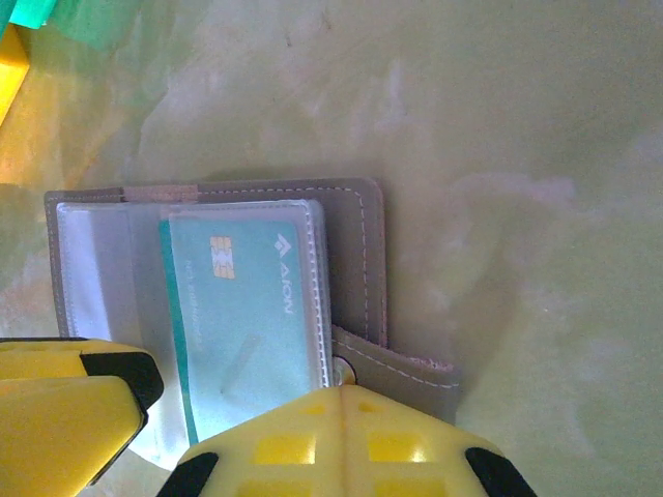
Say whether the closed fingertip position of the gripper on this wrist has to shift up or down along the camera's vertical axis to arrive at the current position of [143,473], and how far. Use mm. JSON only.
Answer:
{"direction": "down", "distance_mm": 59}

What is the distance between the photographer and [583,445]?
7.5 centimetres

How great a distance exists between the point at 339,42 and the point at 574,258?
0.07 m

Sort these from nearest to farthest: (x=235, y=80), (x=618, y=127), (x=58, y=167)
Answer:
(x=618, y=127) → (x=235, y=80) → (x=58, y=167)

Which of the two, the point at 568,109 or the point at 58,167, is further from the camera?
the point at 58,167

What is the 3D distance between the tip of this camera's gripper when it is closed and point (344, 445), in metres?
0.03

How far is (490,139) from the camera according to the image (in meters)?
0.08

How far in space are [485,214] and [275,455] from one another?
0.06 meters

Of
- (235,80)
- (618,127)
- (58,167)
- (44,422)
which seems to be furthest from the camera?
(58,167)

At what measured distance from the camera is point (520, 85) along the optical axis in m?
0.07

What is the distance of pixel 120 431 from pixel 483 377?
8.8cm

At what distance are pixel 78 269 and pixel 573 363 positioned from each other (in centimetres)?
17.0

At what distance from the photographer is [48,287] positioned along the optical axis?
197 millimetres

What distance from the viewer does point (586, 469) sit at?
75mm

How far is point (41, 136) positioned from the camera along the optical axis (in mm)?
180

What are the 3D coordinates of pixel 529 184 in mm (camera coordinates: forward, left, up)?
(74, -36, 12)

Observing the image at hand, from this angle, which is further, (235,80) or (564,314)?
(235,80)

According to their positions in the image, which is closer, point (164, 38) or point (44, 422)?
point (44, 422)

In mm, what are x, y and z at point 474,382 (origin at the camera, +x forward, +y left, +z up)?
(85, -30, -28)

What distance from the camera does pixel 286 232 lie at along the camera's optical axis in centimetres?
9.2

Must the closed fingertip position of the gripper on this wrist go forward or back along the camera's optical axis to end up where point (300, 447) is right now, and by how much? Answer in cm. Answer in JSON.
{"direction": "back", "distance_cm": 2.1}

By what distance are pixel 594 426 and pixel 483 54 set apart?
7.2 cm

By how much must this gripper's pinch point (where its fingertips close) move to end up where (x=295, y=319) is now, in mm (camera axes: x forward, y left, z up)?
(1, 11, 20)

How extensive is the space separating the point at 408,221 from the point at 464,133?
21 mm

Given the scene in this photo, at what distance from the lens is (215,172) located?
0.393ft

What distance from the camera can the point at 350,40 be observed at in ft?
0.29

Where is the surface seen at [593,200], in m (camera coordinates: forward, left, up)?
(0.069, -0.045, 0.008)
